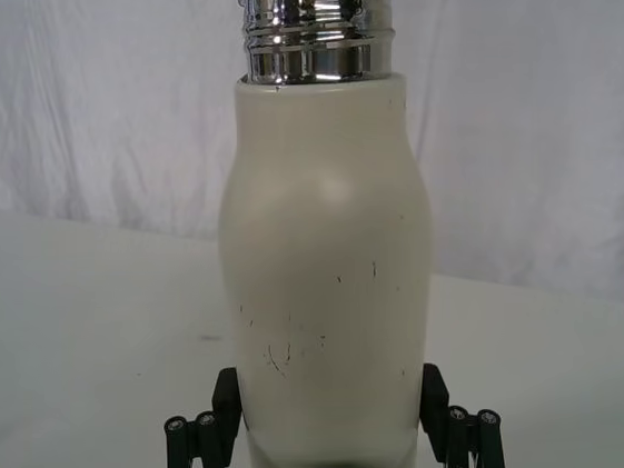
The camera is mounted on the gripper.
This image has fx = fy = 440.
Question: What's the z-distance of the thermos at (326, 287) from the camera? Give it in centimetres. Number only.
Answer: 11.8

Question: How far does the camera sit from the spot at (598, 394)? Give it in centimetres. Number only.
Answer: 28.6

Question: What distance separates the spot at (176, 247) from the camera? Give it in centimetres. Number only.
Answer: 56.0

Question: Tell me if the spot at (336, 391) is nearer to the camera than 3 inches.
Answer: no

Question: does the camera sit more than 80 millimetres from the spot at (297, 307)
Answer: yes

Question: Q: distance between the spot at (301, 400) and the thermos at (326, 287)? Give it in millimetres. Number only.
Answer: 42

